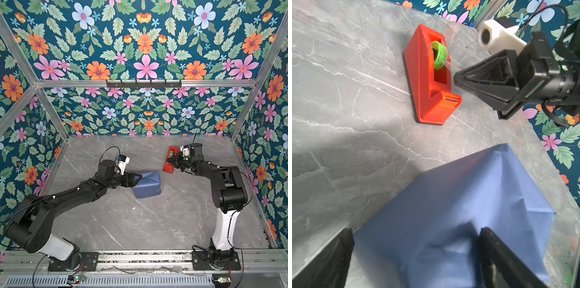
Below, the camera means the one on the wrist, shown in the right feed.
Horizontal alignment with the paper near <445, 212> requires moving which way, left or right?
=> Right, that's it.
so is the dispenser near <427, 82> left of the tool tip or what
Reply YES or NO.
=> NO
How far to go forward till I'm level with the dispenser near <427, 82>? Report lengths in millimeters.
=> Something like 218 millimeters.
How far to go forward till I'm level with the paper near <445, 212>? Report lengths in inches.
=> Estimated 0.3 inches.
